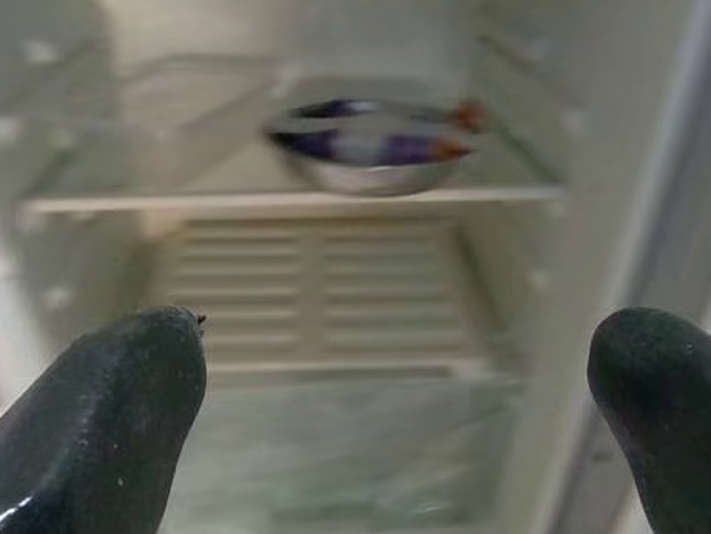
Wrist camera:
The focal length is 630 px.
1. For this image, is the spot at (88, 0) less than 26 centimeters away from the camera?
Nope.
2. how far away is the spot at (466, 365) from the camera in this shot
53.1 centimeters.
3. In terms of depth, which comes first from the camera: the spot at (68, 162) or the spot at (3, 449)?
The spot at (3, 449).
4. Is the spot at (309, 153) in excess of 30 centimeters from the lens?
Yep.
